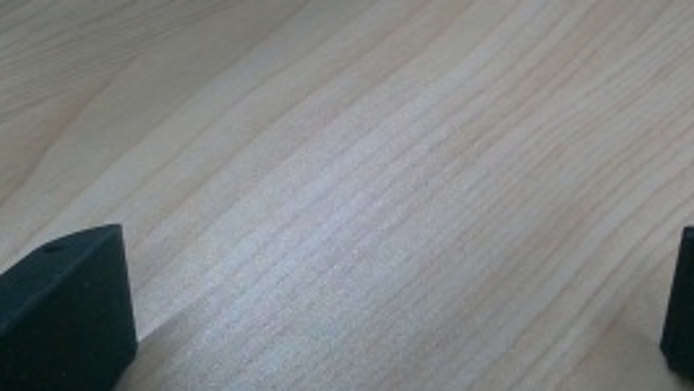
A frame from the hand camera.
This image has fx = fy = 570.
In camera coordinates, the spot at pixel (507, 11) has a depth of 6.1 in.
In camera coordinates, the spot at pixel (108, 275) has a depth of 3.1 in.
In camera coordinates, the spot at pixel (543, 175) has a depth of 4.7 in.
In camera coordinates, the spot at pixel (656, 66) has a depth of 5.6 in.
In camera coordinates, the spot at pixel (314, 3) has a depth of 6.1 in.
In camera coordinates, the spot at pixel (22, 269) has a depth of 2.8 in.
The distance between the lens and the spot at pixel (650, 267) is 4.1 in.
